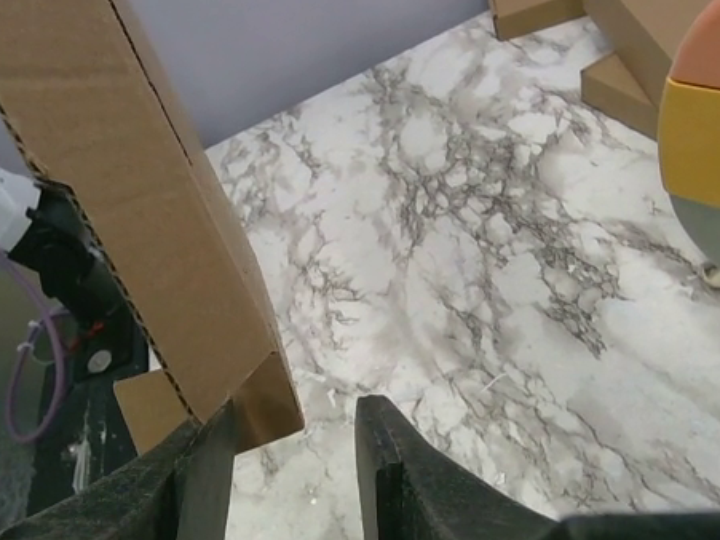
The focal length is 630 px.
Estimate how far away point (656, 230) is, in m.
0.504
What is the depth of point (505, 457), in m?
0.437
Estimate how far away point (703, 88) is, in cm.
33.5
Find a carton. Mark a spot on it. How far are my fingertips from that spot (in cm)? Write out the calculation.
Where the fingertips would meet: pixel (295, 403), depth: about 14.9 cm
Carton: pixel (610, 90), depth: about 58.8 cm
Ahead = object depth - fingertip depth = 58.8 - 14.9 = 43.9 cm
Right of the fingertips: about 27.7 cm
Down from the fingertips: about -24.0 cm
Distance = sqrt(ahead^2 + right^2 + down^2) = sqrt(43.9^2 + 27.7^2 + (-24.0)^2) = 57.2 cm
